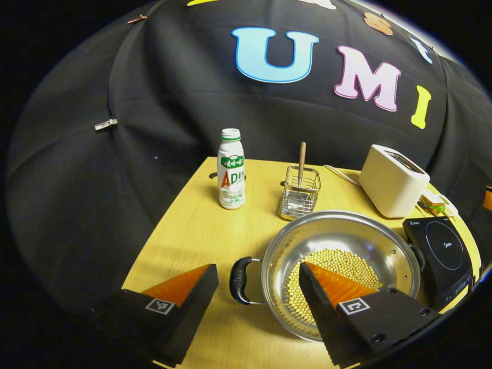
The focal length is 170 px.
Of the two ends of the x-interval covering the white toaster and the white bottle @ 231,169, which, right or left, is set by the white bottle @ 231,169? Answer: left
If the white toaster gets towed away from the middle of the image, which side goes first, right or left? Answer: right
